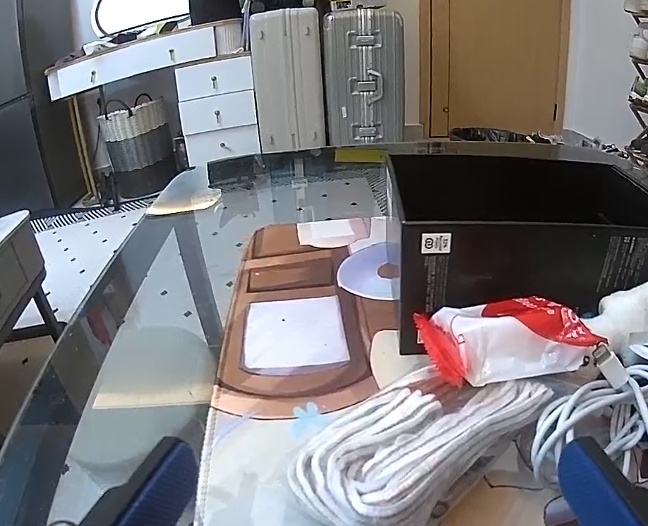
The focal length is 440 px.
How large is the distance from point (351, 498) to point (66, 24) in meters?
2.598

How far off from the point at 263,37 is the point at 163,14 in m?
0.694

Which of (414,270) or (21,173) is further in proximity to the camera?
(21,173)

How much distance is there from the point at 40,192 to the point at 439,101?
2.200m

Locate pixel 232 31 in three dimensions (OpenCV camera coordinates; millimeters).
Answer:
(-424, -1021, 1687)

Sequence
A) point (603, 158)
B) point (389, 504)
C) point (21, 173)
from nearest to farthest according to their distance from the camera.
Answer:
point (389, 504) → point (603, 158) → point (21, 173)

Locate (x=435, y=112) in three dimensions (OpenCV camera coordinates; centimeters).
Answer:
(62.0, -88.5, 234.8)

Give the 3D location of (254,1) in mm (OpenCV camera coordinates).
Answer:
(-336, -1154, 1642)

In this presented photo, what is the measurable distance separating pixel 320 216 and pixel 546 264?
23.8cm

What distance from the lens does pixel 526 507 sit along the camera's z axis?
0.434ft

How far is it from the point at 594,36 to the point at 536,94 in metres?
0.550

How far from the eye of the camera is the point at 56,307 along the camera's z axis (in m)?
1.183

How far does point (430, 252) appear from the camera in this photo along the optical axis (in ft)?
0.614

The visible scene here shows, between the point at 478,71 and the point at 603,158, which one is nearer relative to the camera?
the point at 603,158

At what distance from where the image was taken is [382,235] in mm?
342

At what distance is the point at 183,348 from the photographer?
245 millimetres

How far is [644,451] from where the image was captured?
14.0 centimetres

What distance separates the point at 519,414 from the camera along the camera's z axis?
0.457ft

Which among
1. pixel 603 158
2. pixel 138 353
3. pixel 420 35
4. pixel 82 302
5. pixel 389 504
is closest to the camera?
pixel 389 504

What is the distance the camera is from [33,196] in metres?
1.849

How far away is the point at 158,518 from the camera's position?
0.083m

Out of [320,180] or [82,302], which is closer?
[82,302]

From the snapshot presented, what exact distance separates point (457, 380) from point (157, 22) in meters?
2.328
